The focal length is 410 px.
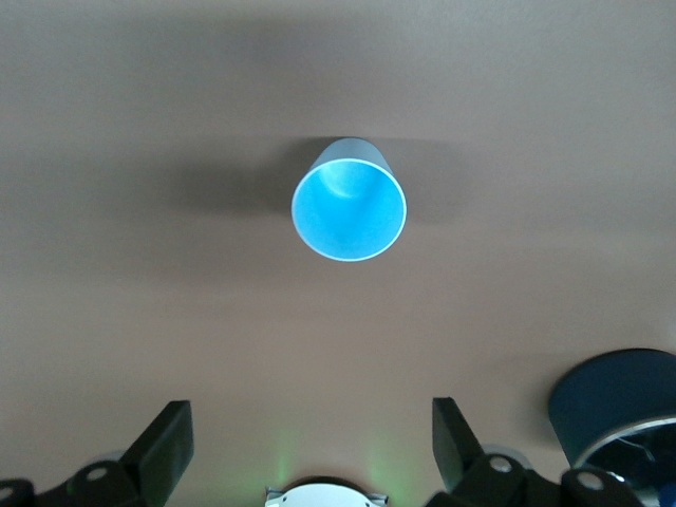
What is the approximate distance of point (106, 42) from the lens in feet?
1.000

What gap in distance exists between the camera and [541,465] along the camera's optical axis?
0.553 m

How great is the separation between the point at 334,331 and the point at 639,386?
0.307 m

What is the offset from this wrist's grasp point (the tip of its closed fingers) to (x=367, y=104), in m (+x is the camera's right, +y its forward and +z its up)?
(0.031, 0.155, 0.178)

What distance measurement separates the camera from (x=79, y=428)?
565 millimetres

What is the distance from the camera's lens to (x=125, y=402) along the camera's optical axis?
20.86 inches

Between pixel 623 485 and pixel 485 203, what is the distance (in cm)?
28.6

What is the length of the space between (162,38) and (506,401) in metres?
0.509

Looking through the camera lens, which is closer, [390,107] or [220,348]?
[390,107]

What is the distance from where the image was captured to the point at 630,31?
0.282 m

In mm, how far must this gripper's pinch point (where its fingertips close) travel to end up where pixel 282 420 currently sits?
404

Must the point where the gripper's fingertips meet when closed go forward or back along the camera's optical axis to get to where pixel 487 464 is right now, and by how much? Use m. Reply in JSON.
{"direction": "back", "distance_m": 0.059}

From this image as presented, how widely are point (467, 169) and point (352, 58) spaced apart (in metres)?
0.129

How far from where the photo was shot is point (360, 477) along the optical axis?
0.591 m

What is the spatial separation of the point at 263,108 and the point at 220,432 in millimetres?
436

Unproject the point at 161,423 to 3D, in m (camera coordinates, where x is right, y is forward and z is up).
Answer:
(-0.058, 0.130, -0.054)

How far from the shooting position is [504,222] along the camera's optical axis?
36.5cm

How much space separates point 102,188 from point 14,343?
0.265 meters

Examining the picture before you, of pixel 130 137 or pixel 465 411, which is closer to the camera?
pixel 130 137

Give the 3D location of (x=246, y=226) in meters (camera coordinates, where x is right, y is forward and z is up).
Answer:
(-0.088, 0.382, 0.027)

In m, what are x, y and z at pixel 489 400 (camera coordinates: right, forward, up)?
(0.179, 0.489, -0.175)

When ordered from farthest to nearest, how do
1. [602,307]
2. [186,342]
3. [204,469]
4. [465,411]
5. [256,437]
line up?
[204,469]
[256,437]
[465,411]
[186,342]
[602,307]

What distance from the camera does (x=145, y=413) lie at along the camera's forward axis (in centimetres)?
54.0

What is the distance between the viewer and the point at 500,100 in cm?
31.1

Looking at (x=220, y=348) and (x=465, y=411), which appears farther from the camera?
(x=465, y=411)

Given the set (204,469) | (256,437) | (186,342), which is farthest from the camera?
(204,469)

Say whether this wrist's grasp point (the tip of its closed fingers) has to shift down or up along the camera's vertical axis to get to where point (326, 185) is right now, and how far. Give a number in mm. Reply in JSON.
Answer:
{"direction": "up", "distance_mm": 120}
